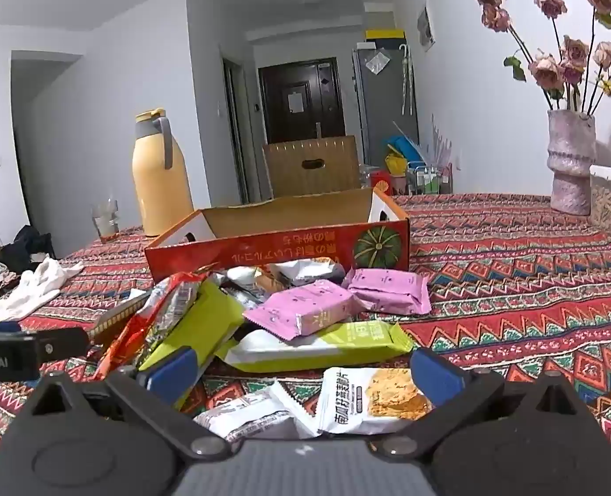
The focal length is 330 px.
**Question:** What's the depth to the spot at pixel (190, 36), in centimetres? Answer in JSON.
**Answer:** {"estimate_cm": 248.6}

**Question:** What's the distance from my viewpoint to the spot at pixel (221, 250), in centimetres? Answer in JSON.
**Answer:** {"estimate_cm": 37.3}

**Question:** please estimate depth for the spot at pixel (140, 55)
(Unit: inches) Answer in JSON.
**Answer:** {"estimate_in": 98.8}

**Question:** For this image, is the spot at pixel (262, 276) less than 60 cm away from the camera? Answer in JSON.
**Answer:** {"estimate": true}

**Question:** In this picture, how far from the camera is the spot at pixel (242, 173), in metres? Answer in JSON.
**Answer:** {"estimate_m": 3.950}

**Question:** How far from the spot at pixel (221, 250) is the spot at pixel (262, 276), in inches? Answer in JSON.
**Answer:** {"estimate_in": 3.2}

